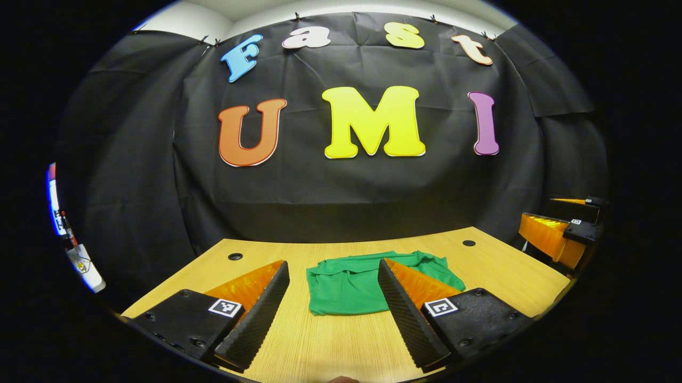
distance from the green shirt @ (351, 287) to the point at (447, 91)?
85.9 cm
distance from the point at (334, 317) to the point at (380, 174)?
46.8 cm
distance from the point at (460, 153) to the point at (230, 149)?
87.3 cm
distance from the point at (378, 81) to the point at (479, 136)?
49.0 cm
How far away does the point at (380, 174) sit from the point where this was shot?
52.9 cm
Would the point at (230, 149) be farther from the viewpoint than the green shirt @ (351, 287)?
yes
